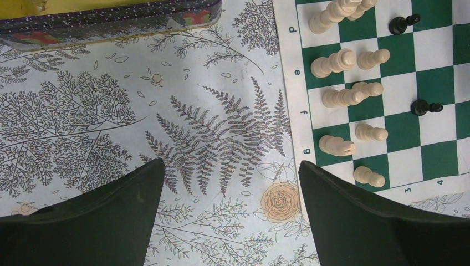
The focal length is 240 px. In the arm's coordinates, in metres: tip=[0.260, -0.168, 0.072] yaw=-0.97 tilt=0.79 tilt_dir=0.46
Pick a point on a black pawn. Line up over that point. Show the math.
Black pawn: at (398, 24)
Where the gripper would land: (223, 149)
Gap right in the picture: about 0.157 m
Gap up in the picture: about 0.112 m
Picture right, in the arm's axes = (cos(yaw), sin(yaw)) = (cos(-0.97), sin(-0.97)) = (0.565, -0.825)
Picture up, in the arm's axes = (-sin(yaw), cos(yaw)) = (0.825, 0.565)
Move = gap right * picture right + gap up * picture up = 0.157 * (0.565, -0.825) + 0.112 * (0.825, 0.565) = (0.181, -0.066) m
New position = tip + move = (0.260, -0.168) + (0.181, -0.066) = (0.441, -0.234) m
Distance to move = sqrt(0.181^2 + (-0.066)^2) = 0.193 m
Lined up before moving (within 0.02 m)? 0.193 >= 0.02, so no
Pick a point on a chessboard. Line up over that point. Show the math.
Chessboard: at (420, 160)
Where the gripper would land: (223, 149)
Gap right in the picture: about 0.200 m
Gap up in the picture: about -0.014 m
Picture right, in the arm's axes = (cos(yaw), sin(yaw)) = (cos(-0.97), sin(-0.97)) = (0.565, -0.825)
Picture up, in the arm's axes = (-sin(yaw), cos(yaw)) = (0.825, 0.565)
Move = gap right * picture right + gap up * picture up = 0.200 * (0.565, -0.825) + (-0.014) * (0.825, 0.565) = (0.101, -0.173) m
New position = tip + move = (0.260, -0.168) + (0.101, -0.173) = (0.361, -0.341) m
Distance to move = sqrt(0.101^2 + (-0.173)^2) = 0.200 m
Lined up before moving (within 0.02 m)? 0.200 >= 0.02, so no
